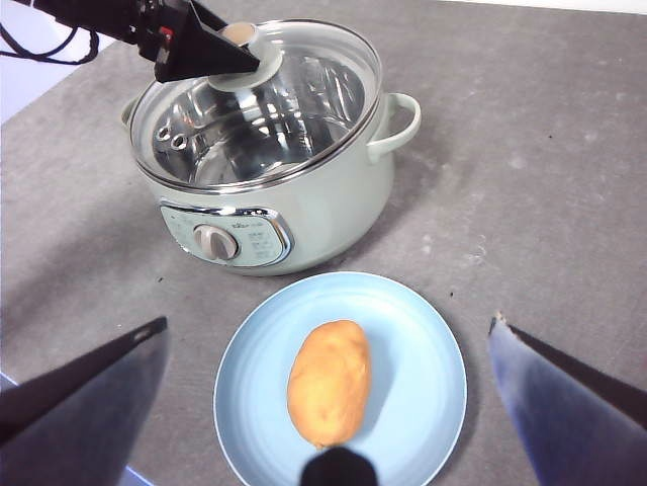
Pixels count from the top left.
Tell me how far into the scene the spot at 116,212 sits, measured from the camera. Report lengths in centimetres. 56.8 cm
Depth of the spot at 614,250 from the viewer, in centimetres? 41.7 cm
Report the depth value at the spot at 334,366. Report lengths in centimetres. 33.2 cm
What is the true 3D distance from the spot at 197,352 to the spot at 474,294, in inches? 10.3 in
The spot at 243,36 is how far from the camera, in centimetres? 41.6 cm
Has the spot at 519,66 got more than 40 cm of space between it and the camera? yes
